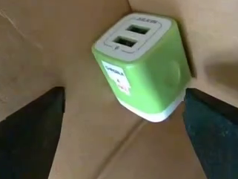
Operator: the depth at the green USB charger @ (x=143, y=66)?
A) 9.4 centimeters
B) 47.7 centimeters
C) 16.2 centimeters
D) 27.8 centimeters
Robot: A) 9.4 centimeters
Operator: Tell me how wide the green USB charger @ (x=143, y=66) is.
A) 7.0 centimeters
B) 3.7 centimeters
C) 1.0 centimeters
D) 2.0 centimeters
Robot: B) 3.7 centimeters
